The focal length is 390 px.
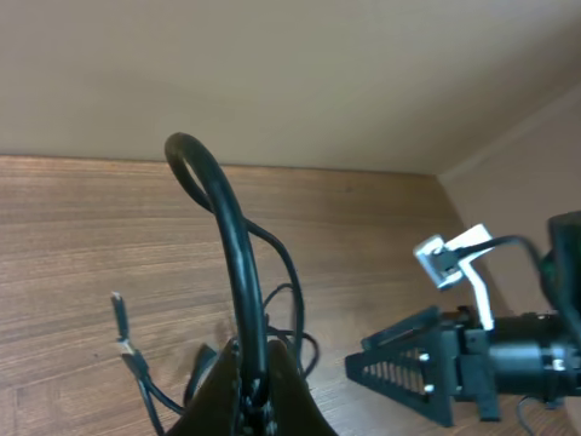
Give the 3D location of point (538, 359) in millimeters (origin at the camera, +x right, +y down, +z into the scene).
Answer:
(169, 97, 281)

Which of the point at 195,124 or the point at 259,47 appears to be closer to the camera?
the point at 259,47

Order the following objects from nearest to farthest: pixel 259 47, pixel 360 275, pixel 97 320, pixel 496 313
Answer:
pixel 97 320 < pixel 259 47 < pixel 360 275 < pixel 496 313

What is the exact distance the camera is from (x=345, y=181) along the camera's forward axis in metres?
0.825

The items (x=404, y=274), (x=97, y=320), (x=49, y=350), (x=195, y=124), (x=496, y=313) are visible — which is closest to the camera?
(x=49, y=350)

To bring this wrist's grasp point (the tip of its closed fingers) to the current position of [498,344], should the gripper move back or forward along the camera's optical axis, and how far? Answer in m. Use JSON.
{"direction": "forward", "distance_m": 0.196}

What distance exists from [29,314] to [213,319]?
0.216 m

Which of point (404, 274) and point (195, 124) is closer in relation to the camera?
point (195, 124)

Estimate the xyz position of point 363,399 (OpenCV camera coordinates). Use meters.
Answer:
(0.107, 0.268, 0.589)

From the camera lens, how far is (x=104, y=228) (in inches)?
19.39

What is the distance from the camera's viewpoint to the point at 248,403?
0.075 metres

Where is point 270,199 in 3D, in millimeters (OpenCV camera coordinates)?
(-36, -33, 683)

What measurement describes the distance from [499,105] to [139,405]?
816 millimetres

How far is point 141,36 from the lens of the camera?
1.304ft

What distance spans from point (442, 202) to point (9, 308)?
0.912m

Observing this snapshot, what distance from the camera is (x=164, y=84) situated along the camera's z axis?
1.521 ft

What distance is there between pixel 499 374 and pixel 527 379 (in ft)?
0.056

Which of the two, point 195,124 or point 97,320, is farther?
point 195,124

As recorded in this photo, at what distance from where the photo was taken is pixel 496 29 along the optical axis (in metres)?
0.594

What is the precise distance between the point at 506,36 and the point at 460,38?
8.8 cm

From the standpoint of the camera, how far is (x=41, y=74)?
0.390 m

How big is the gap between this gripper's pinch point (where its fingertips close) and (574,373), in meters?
0.276

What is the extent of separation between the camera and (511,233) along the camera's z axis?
0.926 metres

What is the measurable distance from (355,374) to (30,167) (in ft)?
1.501

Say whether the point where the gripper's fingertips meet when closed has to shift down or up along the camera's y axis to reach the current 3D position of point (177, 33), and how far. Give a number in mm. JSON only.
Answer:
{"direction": "up", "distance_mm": 231}

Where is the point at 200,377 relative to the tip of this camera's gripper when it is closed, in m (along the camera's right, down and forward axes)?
(-0.102, 0.160, 0.375)

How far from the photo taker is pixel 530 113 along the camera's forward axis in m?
0.874
